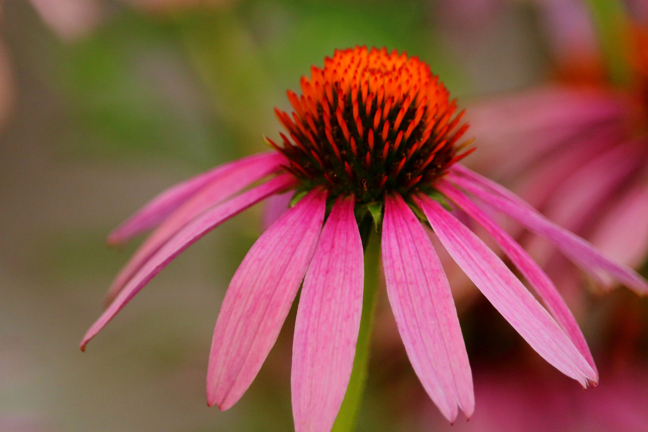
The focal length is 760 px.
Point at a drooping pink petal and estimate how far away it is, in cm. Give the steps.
Location: (425, 310)
Opposite edges: (388, 195), (454, 419)
Span in pixels = √((454 − 388)² + (419 − 195)²) = 234 px
True span ≈ 3.3 cm
Depth = focal length × true span ÷ span in pixels = 760 × 3.3 ÷ 234 = 10.7 cm
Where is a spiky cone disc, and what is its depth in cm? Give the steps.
Location: (371, 126)
Opposite edges: (268, 140), (467, 124)
Span in pixels = √((467 − 268)² + (140 − 124)²) = 200 px
True span ≈ 3.5 cm
Depth = focal length × true span ÷ span in pixels = 760 × 3.5 ÷ 200 = 13.3 cm
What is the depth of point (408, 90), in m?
0.136
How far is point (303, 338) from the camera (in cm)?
10.6
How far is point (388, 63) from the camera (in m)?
0.140
